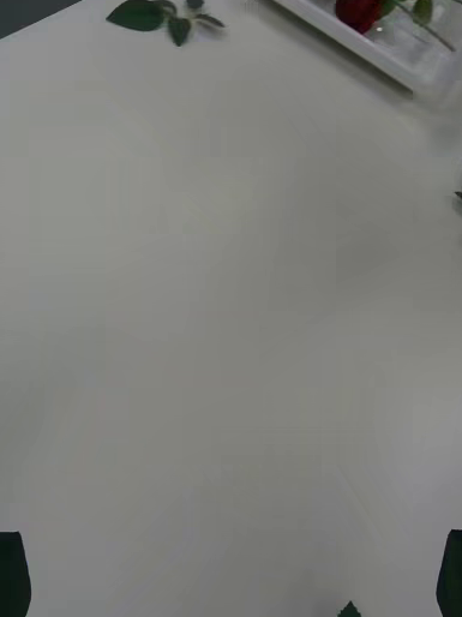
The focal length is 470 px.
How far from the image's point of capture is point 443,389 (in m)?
0.468

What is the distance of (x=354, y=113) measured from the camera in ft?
2.149

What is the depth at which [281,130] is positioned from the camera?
59.3cm

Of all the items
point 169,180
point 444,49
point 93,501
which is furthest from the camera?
point 444,49

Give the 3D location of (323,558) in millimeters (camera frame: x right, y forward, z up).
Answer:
(72, 360, -194)

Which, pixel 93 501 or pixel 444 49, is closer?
pixel 93 501

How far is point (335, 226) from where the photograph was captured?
1.762 ft

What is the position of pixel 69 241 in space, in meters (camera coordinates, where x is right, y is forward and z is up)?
(-0.149, 0.434, 0.061)

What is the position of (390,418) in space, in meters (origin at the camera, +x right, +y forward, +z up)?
(0.149, 0.436, -0.103)

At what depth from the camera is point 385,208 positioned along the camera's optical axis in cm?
57.6

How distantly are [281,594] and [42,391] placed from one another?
0.770 feet

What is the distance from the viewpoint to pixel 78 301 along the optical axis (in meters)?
0.408

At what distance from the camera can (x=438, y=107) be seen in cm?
72.7

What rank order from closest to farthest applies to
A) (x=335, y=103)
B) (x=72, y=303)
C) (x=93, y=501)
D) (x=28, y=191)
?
(x=93, y=501) < (x=72, y=303) < (x=28, y=191) < (x=335, y=103)

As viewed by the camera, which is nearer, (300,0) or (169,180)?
(169,180)

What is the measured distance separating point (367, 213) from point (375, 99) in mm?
236

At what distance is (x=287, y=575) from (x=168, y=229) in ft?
1.056

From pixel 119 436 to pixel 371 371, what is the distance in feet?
0.798

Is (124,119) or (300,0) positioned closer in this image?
(124,119)

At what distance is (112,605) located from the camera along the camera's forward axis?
0.310m

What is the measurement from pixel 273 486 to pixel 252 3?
709 mm

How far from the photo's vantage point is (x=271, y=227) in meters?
0.510

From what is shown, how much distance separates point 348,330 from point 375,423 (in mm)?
94
